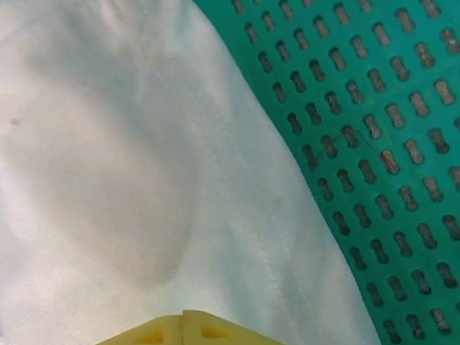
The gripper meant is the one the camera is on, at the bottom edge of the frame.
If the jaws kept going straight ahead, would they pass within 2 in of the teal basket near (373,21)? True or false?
false
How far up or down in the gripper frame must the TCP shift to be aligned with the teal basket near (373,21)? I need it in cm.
up 5.2 cm
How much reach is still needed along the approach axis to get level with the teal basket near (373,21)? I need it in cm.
10.6 cm
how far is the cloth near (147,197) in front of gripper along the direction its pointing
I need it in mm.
24 mm
